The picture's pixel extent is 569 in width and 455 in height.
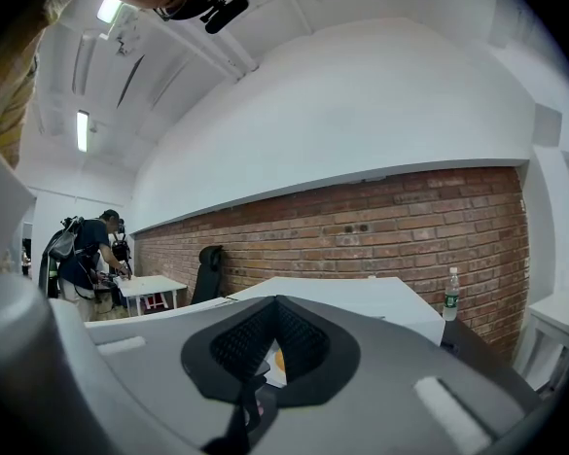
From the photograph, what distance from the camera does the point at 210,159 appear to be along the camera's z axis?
1036 millimetres

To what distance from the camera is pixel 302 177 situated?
26.63 inches

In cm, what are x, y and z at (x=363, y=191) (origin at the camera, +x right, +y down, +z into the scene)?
(39.1, -17.9, 66.9)

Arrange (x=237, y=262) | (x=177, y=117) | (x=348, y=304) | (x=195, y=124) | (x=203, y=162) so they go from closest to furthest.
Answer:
(x=348, y=304), (x=237, y=262), (x=203, y=162), (x=195, y=124), (x=177, y=117)

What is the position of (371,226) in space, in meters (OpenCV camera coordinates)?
(0.411, -0.006, 0.643)

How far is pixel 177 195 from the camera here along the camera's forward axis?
124.4 cm

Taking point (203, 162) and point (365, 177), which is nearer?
point (365, 177)

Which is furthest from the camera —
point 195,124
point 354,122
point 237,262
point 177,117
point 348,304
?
point 177,117

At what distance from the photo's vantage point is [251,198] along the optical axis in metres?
0.85

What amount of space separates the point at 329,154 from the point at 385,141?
26.1 centimetres

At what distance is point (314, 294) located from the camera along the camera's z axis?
1.152 feet

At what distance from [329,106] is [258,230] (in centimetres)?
83.8

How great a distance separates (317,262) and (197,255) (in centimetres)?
106.4

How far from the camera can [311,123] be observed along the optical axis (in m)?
0.67

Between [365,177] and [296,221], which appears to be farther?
[296,221]

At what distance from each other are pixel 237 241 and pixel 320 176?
692mm

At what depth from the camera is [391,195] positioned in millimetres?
607

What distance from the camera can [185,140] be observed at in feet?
4.45

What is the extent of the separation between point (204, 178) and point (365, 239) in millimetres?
1178

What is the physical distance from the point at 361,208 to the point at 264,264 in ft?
2.07

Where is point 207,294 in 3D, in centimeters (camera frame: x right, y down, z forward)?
(-47.4, 41.8, 80.1)

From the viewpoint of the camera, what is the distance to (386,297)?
10.54 inches

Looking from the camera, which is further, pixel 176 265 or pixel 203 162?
pixel 176 265
